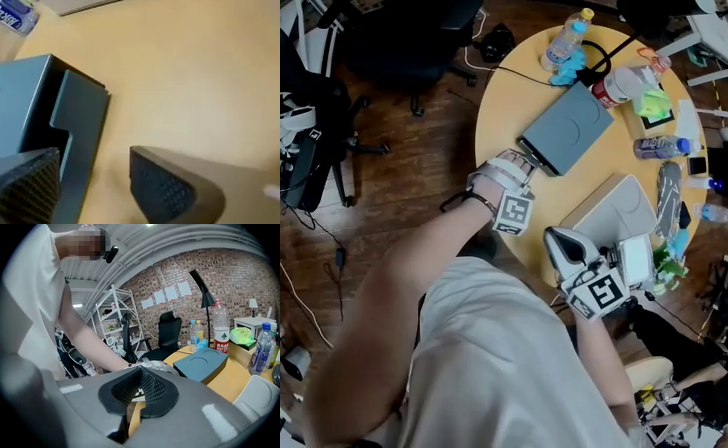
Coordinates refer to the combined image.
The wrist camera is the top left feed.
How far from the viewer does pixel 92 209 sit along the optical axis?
0.13 m

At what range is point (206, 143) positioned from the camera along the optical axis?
0.11 m

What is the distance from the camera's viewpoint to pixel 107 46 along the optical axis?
6.35 inches

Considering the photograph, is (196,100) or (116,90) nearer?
(196,100)

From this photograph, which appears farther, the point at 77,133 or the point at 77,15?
the point at 77,15

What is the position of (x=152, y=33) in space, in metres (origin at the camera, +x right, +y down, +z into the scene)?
(0.014, -0.069, 0.139)

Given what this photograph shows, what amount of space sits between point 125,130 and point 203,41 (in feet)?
0.30

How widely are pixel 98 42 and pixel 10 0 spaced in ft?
0.92

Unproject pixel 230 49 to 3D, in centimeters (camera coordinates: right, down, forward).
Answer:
(6.5, -3.9, 10.8)

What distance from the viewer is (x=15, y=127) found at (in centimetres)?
9.7

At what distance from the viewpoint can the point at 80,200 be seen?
0.430 ft

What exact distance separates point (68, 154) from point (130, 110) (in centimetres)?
5.8

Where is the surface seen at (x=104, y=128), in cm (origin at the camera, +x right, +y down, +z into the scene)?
(-3.0, 1.5, 14.2)

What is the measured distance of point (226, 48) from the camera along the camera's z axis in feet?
0.36

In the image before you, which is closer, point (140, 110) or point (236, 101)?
point (236, 101)

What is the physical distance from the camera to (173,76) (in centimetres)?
12.4

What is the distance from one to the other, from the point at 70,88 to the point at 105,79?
4.9 cm

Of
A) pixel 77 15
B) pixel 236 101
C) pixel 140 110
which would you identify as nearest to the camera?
pixel 236 101

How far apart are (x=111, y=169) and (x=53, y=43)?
0.21 metres

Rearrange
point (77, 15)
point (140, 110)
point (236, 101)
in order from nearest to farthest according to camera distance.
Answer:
1. point (236, 101)
2. point (140, 110)
3. point (77, 15)

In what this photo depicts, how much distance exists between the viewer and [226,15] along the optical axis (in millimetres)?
111

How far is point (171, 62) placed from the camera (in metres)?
0.13

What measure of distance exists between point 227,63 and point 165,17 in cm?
6.8
